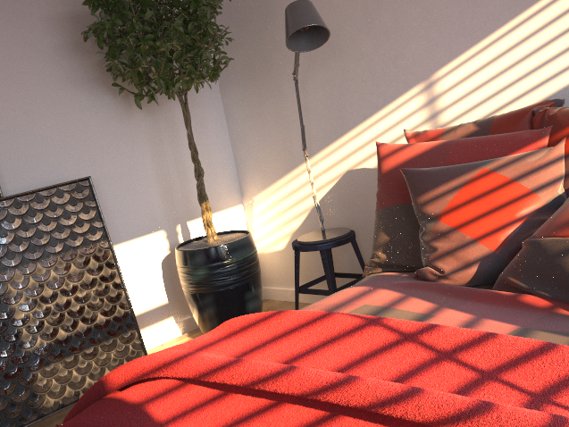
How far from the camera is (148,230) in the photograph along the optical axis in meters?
4.43

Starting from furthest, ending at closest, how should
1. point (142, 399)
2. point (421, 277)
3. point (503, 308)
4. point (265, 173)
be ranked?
point (265, 173)
point (421, 277)
point (503, 308)
point (142, 399)

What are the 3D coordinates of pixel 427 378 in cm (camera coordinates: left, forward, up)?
(-33, 179, -38)

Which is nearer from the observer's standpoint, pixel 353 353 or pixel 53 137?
pixel 353 353

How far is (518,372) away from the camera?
5.58 feet

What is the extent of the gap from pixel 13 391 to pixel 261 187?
185cm

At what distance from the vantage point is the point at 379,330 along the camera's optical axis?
80.6 inches

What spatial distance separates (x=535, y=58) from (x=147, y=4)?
1844 mm

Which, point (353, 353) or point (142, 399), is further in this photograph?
point (142, 399)

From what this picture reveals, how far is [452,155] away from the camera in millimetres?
3088

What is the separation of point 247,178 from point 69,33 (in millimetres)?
1306

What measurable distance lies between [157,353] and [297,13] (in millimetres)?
1680

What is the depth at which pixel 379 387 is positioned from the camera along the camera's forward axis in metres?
1.63

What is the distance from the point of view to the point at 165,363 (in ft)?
6.99

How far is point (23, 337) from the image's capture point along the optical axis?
3.67 meters

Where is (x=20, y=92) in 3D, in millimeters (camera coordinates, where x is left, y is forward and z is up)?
(1273, 3950, 583)

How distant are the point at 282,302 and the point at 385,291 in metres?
2.21

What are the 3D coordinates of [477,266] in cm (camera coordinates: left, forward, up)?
(-66, 265, -18)

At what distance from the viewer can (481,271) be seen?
8.69 ft

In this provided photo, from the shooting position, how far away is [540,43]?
3.28m

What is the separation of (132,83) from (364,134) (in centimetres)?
130

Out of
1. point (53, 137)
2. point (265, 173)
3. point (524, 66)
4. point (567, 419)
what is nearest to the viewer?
point (567, 419)

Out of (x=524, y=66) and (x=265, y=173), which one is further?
(x=265, y=173)
